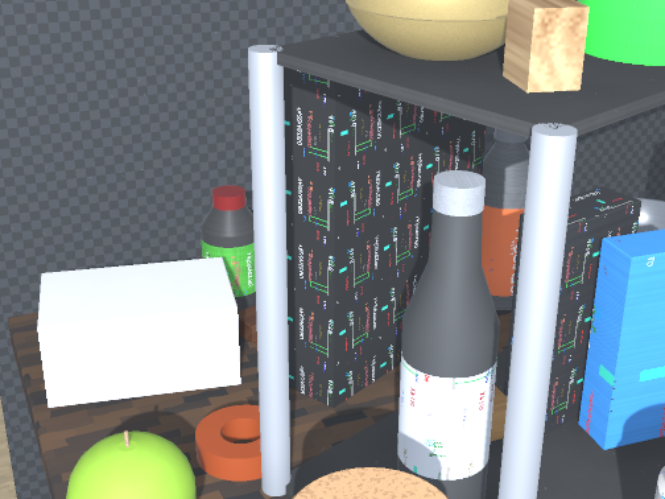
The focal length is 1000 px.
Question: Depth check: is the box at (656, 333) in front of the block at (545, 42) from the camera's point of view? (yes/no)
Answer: No.

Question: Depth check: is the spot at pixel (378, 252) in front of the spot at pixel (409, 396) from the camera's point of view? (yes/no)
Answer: No.

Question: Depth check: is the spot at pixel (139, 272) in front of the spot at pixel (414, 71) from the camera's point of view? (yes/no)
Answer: No.

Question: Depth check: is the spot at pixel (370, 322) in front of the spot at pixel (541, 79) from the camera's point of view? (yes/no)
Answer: No.

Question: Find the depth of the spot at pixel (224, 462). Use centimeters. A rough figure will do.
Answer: The depth is 70 centimetres.

